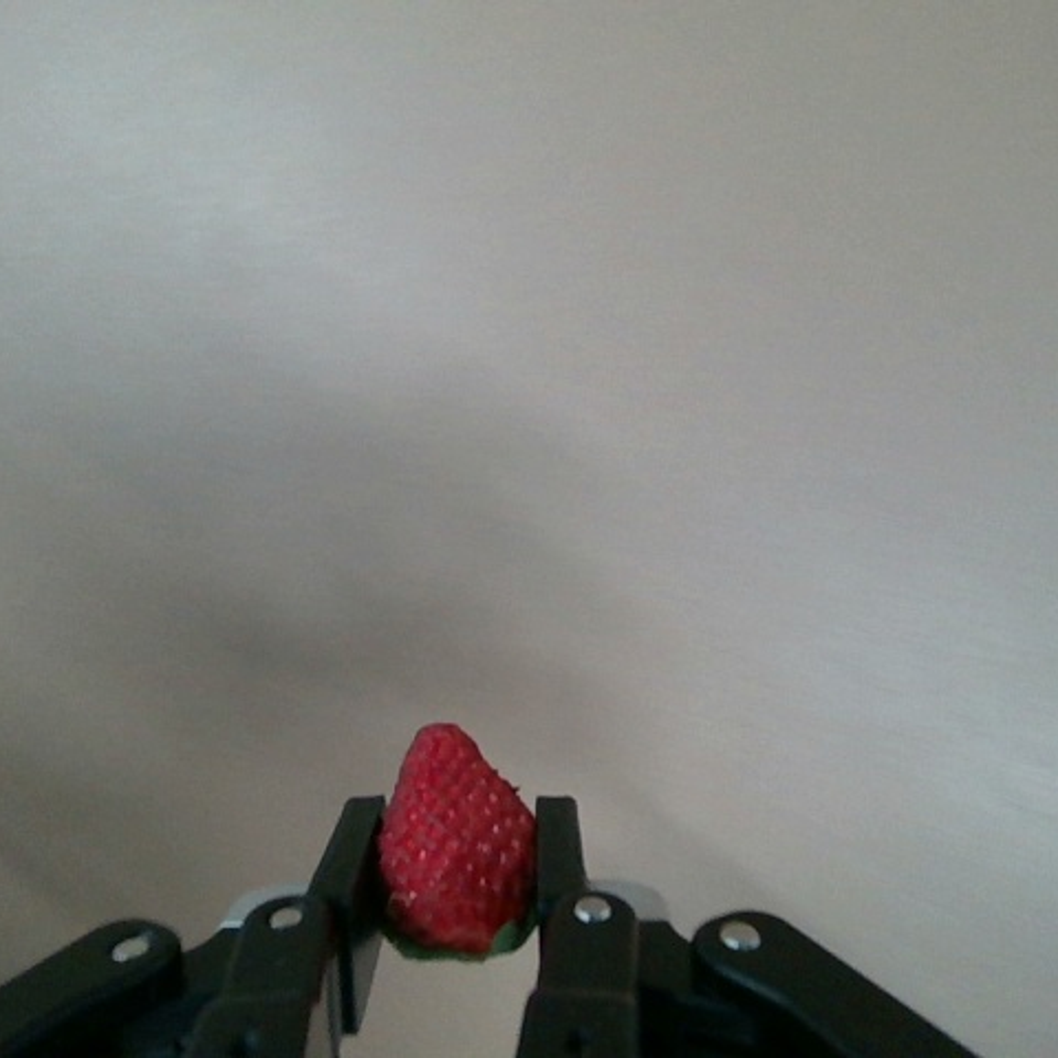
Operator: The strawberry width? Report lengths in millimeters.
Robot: 26 mm
